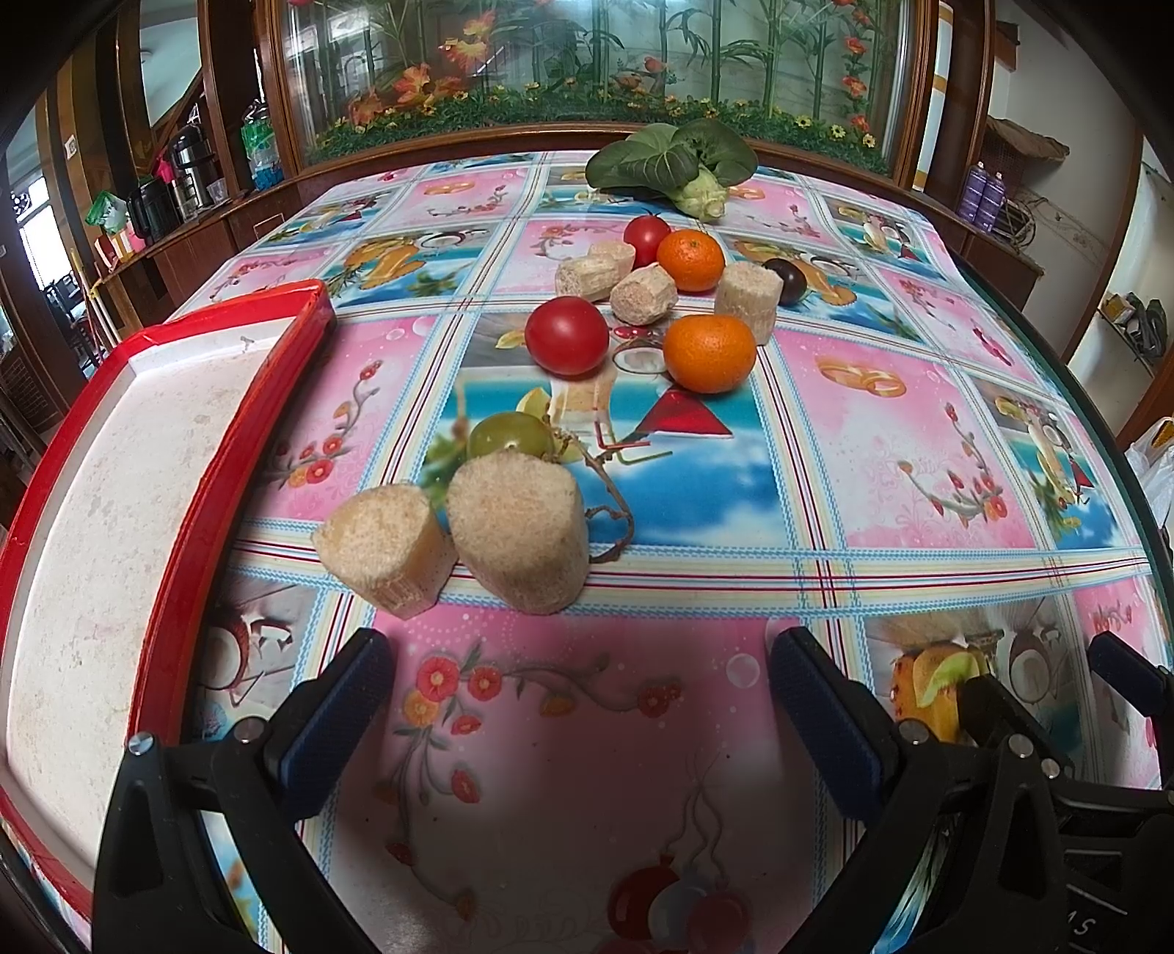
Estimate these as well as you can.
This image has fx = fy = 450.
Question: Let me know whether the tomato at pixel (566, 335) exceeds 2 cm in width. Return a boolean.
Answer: True

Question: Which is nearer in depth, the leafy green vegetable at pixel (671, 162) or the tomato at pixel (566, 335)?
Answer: The tomato

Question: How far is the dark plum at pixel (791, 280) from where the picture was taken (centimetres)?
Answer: Approximately 19.8 cm

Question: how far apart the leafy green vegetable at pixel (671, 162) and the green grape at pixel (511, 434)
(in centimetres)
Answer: Approximately 30.1 cm

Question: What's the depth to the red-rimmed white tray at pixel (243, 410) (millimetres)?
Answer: Approximately 126 mm

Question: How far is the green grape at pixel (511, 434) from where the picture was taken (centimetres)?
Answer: Approximately 12.4 cm

